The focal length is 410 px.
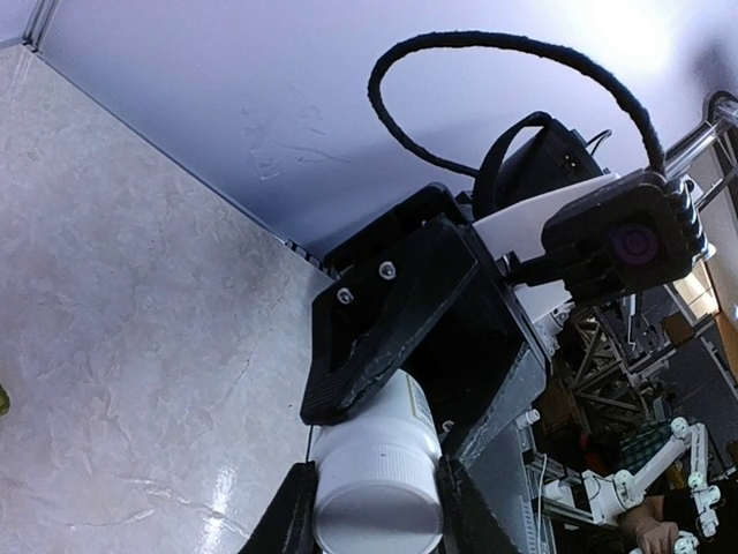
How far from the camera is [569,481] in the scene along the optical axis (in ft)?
2.67

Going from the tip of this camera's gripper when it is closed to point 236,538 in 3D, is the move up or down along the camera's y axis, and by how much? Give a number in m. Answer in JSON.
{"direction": "down", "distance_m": 0.184}

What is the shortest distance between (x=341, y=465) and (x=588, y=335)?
4.36 metres

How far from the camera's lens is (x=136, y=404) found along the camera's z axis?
318 millimetres

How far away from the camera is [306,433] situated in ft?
1.45

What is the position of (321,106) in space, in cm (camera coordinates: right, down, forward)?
(-7.6, -26.4, 58.9)

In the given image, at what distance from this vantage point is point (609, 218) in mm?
110

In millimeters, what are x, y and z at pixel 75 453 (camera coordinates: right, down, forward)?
(-239, 142, 249)

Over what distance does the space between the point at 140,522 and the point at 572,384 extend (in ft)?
13.31

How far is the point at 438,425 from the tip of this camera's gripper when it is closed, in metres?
0.04

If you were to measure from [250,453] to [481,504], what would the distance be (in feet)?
1.19

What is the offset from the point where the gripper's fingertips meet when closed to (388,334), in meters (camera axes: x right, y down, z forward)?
(0.004, -0.036, 0.014)

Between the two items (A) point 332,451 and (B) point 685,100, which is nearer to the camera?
(A) point 332,451

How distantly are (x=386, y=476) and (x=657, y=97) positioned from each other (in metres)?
0.75

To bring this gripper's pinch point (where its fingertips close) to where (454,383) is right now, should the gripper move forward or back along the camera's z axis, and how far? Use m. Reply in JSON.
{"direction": "forward", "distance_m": 0.054}

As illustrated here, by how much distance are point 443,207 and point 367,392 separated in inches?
3.45

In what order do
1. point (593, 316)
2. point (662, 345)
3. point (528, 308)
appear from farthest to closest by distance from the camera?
point (593, 316) > point (662, 345) > point (528, 308)

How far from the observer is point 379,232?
0.524 ft

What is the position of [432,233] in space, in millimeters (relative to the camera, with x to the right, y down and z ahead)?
(21, -15, 134)

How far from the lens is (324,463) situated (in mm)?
83

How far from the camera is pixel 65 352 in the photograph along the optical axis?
0.29 m

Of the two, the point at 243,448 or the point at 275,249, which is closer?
the point at 243,448

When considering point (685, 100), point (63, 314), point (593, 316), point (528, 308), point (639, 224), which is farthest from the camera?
point (593, 316)

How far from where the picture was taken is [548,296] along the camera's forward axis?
16.3 centimetres

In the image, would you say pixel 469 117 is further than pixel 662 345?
No

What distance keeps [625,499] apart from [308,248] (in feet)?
3.13

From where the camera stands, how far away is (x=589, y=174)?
18.5 cm
